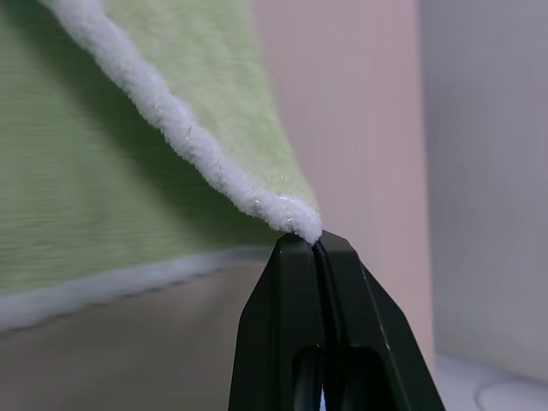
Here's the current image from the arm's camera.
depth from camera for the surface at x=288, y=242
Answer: approx. 79 mm
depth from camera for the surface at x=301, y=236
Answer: approx. 83 mm
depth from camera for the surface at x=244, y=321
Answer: approx. 65 mm
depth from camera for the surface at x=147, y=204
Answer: approx. 86 mm
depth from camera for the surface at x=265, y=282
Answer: approx. 72 mm
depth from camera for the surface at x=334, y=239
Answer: approx. 85 mm
